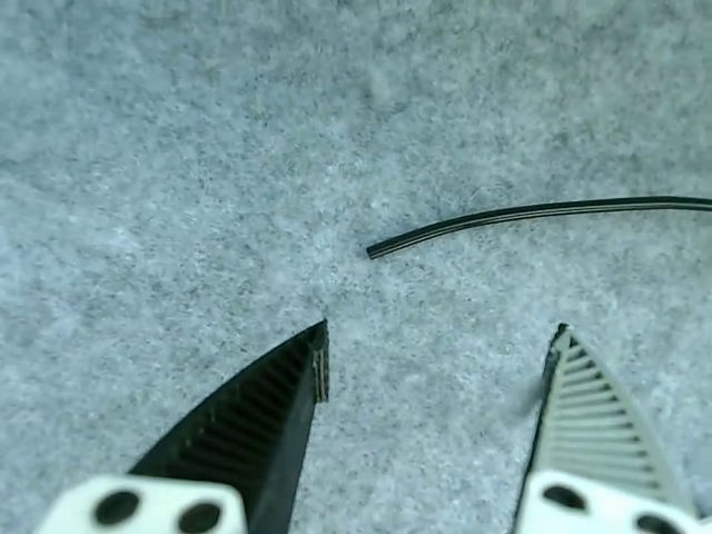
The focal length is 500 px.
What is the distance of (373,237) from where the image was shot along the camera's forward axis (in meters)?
0.148

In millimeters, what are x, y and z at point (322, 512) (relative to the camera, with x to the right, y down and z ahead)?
(-11, 84, 173)

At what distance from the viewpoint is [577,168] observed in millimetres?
147

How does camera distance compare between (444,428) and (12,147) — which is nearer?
(12,147)

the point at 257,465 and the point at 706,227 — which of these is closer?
the point at 257,465

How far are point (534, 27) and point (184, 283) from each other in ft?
0.398

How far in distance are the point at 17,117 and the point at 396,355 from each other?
12.5 cm

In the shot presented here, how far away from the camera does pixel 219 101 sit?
5.34 inches

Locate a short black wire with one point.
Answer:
(534, 213)

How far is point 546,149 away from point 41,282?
5.92 inches

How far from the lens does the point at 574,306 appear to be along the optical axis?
15.9cm

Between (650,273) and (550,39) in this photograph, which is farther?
(650,273)

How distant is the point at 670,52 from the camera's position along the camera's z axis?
0.461 ft

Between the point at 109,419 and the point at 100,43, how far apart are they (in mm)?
110

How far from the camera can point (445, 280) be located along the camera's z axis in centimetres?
15.3

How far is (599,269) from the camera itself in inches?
6.15

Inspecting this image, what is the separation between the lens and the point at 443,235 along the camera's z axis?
14.9 centimetres

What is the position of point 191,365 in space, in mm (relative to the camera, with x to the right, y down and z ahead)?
(-50, 30, 155)
